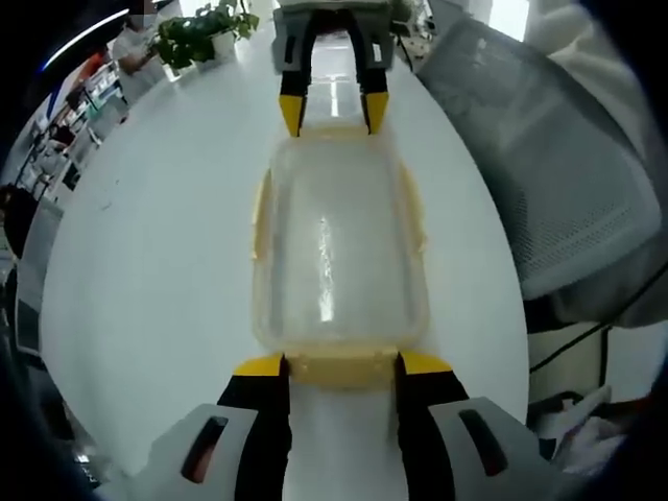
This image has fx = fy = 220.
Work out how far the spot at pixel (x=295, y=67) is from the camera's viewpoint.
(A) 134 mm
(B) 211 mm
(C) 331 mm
(A)
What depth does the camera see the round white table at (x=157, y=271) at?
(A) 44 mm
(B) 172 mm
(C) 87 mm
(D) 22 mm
(B)
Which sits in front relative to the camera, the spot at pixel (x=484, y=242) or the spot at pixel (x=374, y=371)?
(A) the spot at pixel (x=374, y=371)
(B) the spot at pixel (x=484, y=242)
(A)
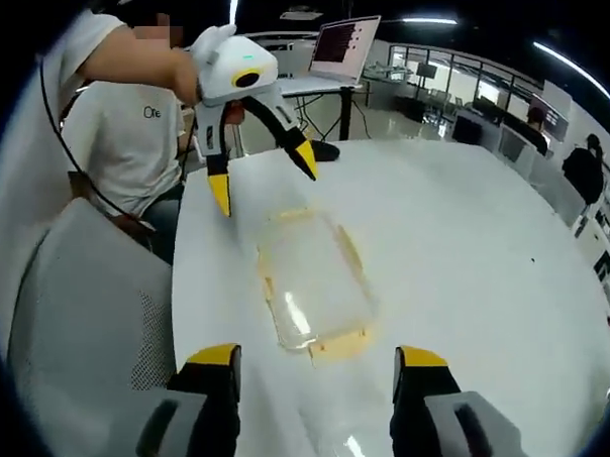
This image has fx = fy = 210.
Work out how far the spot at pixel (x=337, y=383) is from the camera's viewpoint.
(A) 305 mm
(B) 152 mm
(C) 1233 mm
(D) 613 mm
(B)
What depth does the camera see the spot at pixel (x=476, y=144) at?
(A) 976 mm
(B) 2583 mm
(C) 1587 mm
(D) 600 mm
(B)
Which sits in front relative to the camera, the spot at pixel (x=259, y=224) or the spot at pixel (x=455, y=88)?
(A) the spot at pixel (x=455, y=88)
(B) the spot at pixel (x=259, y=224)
(B)
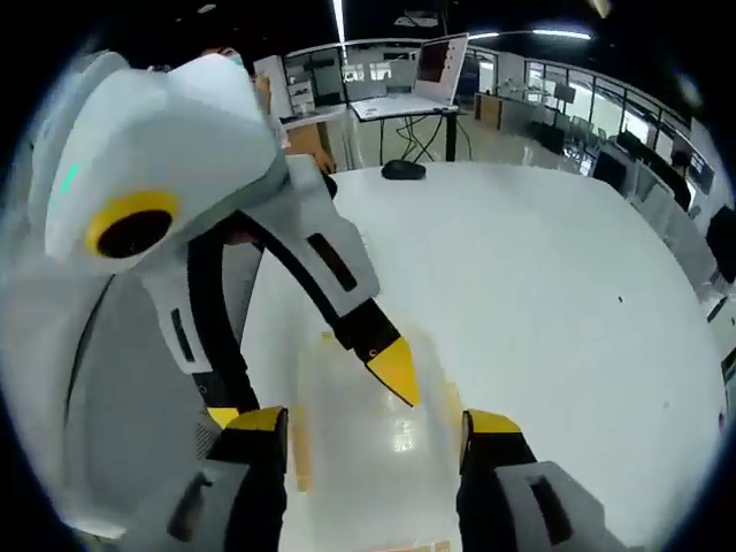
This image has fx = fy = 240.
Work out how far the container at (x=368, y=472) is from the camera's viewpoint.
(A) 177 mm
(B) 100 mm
(A)
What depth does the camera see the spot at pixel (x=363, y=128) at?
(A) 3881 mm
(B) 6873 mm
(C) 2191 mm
(C)
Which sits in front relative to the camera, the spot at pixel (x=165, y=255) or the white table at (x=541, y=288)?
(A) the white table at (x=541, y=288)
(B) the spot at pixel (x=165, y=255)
(B)
